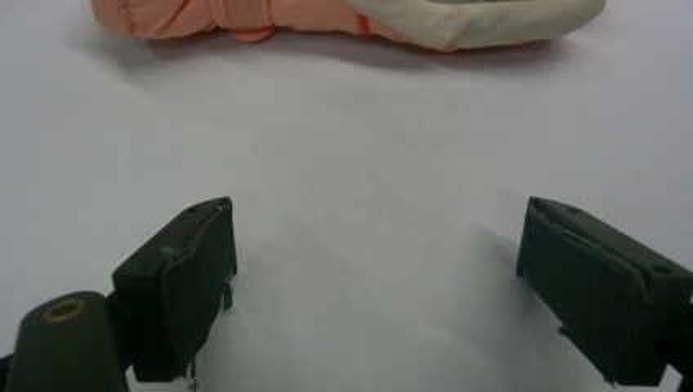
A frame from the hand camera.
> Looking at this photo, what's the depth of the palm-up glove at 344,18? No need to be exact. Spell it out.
Fourteen centimetres.
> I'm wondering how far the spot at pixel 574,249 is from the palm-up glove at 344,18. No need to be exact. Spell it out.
Twelve centimetres.
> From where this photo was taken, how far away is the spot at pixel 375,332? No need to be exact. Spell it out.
Ten centimetres.
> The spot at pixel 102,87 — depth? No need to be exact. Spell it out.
Fourteen centimetres.
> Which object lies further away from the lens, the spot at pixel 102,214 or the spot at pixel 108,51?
The spot at pixel 108,51.
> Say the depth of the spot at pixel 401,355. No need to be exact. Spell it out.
Nine centimetres.
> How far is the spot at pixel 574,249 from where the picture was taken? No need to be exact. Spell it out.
Seven centimetres.
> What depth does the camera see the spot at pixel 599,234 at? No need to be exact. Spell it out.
Seven centimetres.
